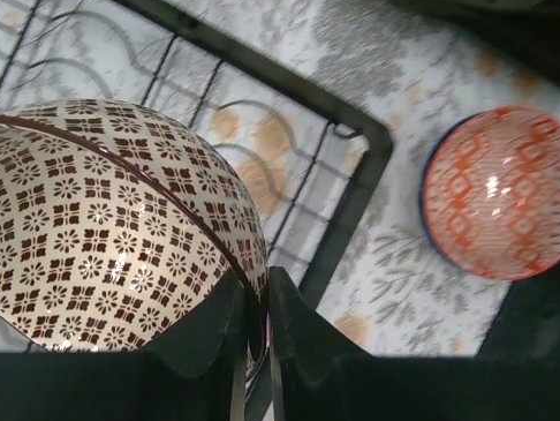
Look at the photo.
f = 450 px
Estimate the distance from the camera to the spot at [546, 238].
335 mm
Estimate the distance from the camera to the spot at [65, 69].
323 mm
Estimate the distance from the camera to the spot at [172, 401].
44 mm
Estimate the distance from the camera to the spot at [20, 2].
314 mm
